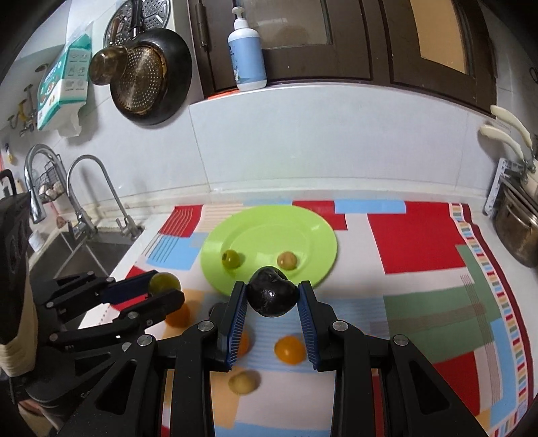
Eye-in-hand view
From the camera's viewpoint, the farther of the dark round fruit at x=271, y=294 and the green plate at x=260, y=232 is the green plate.
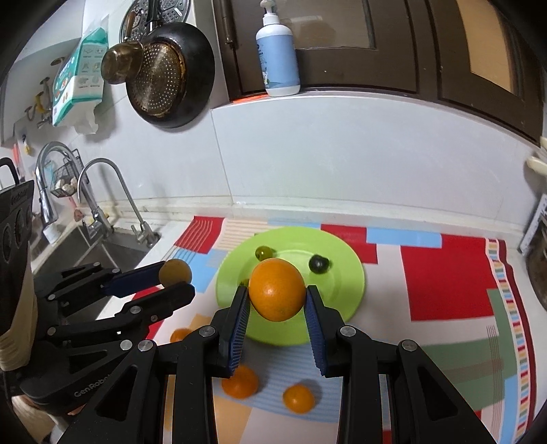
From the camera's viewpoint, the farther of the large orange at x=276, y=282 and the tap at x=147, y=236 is the tap.
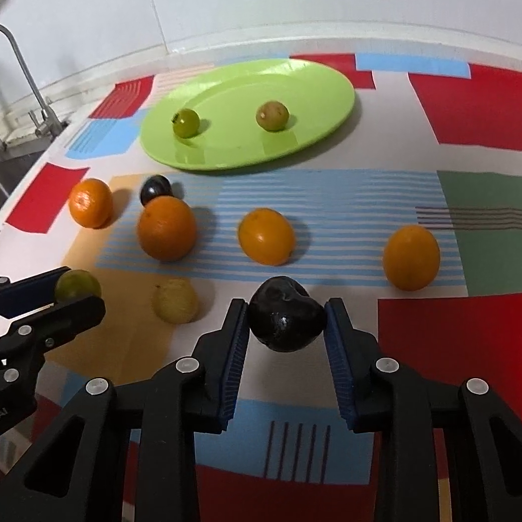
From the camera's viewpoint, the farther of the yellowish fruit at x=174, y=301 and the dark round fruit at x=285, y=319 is the yellowish fruit.
